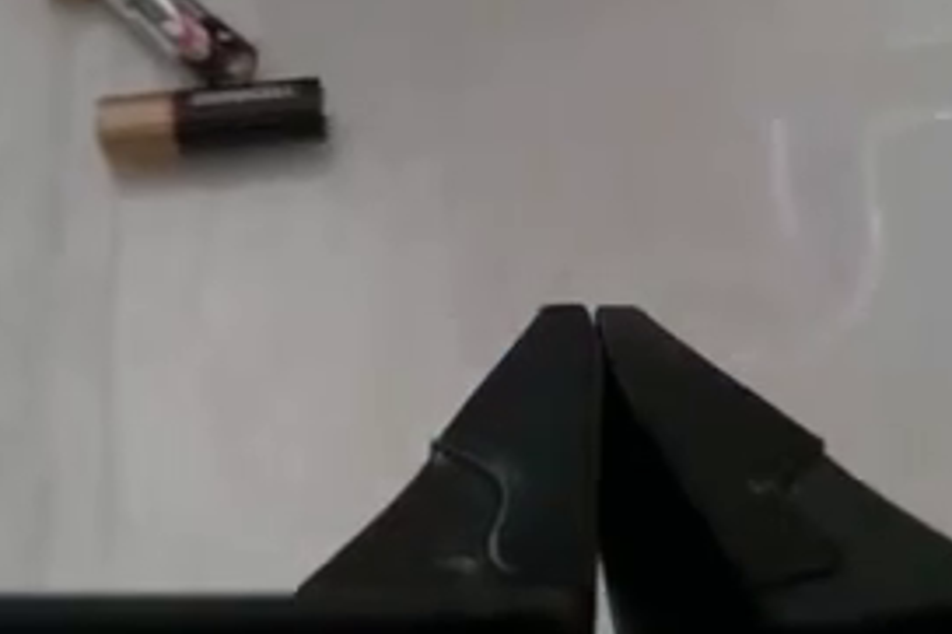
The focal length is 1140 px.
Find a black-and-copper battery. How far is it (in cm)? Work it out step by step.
Pixel: (159, 127)
Edge pixels: (96, 135), (322, 113)
Apparent span = √((322 − 96)² + (135 − 113)²) = 227 px
Actual span ≈ 4.9 cm
Depth = focal length × actual span ÷ apparent span = 1140 × 4.9 ÷ 227 = 24.6 cm
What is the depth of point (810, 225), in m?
0.243
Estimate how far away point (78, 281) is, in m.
0.234
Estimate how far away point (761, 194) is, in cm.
24.7
